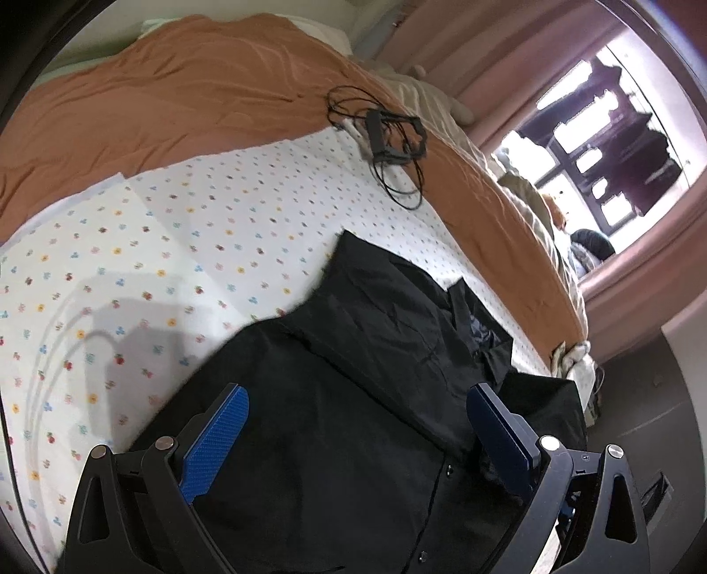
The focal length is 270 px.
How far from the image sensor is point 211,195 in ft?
0.826

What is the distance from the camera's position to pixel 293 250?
293 millimetres

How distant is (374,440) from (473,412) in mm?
143

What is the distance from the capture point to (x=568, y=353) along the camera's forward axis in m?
0.704

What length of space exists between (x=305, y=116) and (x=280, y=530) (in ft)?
1.974

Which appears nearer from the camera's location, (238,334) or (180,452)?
(180,452)

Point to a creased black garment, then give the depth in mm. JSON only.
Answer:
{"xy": [354, 398], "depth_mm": 231}

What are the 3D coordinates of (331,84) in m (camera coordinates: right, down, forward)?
(-0.053, -0.493, 0.453)

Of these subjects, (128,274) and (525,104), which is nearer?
(128,274)

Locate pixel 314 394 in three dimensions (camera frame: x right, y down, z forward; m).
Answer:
(-0.032, 0.070, 0.206)

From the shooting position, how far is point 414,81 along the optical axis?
26.75 inches

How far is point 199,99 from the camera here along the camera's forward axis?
0.977ft

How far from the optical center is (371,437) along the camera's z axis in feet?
0.720

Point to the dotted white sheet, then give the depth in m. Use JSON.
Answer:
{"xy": [186, 230], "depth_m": 0.213}

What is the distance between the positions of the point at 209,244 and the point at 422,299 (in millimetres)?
257

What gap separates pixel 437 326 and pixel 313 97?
506 millimetres

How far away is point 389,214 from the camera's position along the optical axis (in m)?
0.474

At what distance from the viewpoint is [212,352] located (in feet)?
0.591

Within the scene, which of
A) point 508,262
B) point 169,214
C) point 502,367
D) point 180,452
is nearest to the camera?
point 180,452
